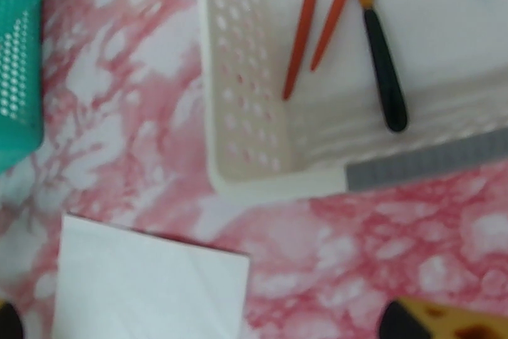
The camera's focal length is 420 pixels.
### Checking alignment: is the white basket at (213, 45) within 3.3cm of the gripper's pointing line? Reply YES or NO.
YES

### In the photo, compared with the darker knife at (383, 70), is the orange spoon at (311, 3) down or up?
up

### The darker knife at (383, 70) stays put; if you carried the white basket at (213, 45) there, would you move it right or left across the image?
right

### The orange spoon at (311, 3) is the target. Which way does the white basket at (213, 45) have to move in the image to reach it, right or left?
right

